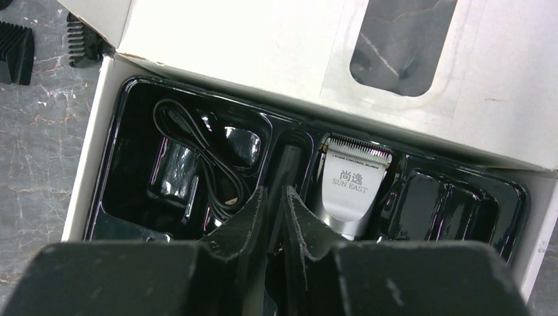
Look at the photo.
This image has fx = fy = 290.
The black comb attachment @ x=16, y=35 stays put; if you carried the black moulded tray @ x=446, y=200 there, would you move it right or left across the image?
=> left
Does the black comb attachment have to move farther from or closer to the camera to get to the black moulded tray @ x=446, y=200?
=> closer
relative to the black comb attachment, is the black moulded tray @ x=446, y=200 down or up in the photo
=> down
